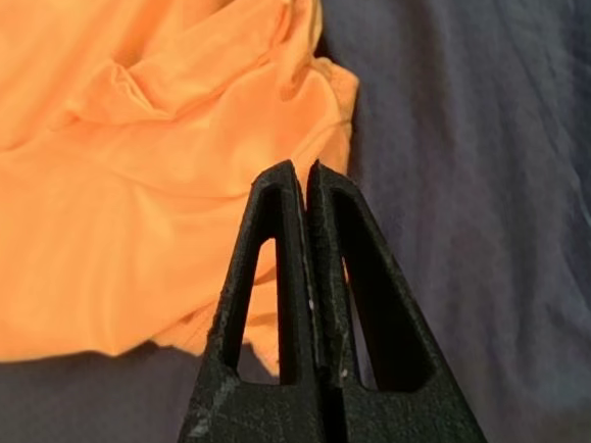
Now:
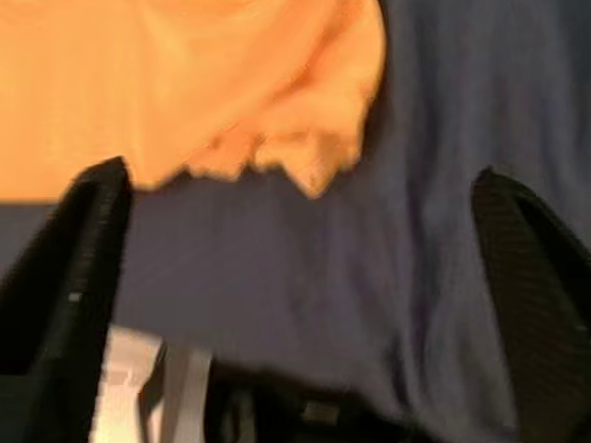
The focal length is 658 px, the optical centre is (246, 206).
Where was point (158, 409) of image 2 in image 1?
out of view
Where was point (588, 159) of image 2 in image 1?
[527, 359]
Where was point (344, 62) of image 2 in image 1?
hidden
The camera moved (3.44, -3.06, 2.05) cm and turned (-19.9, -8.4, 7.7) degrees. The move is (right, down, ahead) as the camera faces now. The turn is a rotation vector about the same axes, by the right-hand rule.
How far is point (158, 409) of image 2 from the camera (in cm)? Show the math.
Same point in image 1: out of view, so can't triangulate
Depth ≈ 87.2 cm
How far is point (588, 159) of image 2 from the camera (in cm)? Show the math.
Same point in image 1: (527, 359)
Lens distortion: small
Without the rotation = (527, 359) rotated by (19.9, 8.4, -7.7) degrees = (650, 82)
Parallax in y = 82 − 159 = -77 px
Pixels from centre = 82 − 206 = -124 px
Depth = (focal length × move down − pixels from centre × move ahead) / parallax = (658 × (-3.06) − (-124) × 2.05) / (-77) = (-2013.48 − (-254.2)) / (-77) = -1759.28 / (-77) = 22.8 cm
